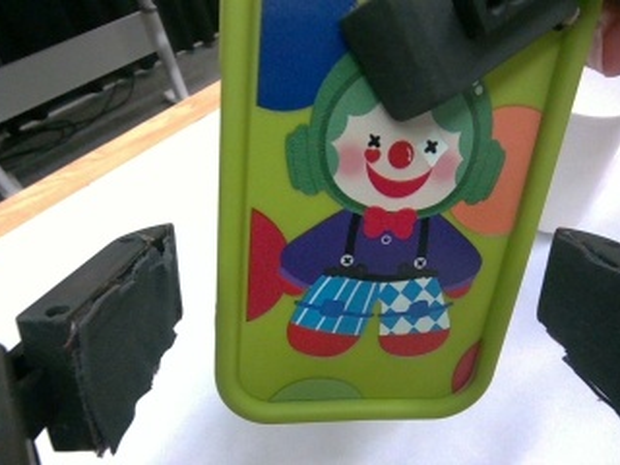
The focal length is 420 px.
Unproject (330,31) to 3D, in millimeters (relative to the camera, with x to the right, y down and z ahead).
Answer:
(4, -39, 82)

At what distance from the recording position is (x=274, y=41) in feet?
0.269

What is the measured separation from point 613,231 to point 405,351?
23.4cm

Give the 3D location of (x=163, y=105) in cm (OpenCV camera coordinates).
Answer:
(-66.3, -57.7, 192.8)

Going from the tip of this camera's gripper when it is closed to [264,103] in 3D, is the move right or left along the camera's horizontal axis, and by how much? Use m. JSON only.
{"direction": "left", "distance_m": 0.022}

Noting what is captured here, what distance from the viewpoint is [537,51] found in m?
0.087

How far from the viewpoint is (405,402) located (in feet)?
0.386

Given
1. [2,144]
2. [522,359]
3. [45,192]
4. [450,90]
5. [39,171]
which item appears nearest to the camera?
[450,90]

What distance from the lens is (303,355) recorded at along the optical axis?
0.109 metres

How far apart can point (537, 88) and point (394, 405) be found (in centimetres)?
8.8

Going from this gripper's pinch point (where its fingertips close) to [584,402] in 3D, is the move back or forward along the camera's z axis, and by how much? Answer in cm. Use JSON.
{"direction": "forward", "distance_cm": 8.9}

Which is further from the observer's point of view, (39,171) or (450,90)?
(39,171)

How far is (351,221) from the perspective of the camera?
0.097 meters

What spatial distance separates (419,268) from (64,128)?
2.150 meters

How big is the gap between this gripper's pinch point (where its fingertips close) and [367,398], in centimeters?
3.9

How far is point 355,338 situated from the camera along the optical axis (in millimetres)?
109

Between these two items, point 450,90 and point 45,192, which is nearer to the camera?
point 450,90

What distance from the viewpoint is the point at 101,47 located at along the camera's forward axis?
1.572 metres

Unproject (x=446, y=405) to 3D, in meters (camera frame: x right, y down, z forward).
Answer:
(0.039, 0.049, 0.118)

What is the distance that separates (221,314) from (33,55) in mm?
1734

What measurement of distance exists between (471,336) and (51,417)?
0.096m

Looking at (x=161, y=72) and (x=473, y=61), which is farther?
(x=161, y=72)

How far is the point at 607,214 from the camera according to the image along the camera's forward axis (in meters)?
0.278

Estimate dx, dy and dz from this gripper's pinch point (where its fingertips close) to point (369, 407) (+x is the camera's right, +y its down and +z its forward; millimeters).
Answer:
(4, 41, 3)

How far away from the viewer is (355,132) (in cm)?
8.9

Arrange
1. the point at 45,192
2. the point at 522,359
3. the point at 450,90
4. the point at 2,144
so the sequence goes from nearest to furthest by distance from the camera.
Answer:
the point at 450,90, the point at 522,359, the point at 45,192, the point at 2,144

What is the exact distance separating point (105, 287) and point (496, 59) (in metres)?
0.082
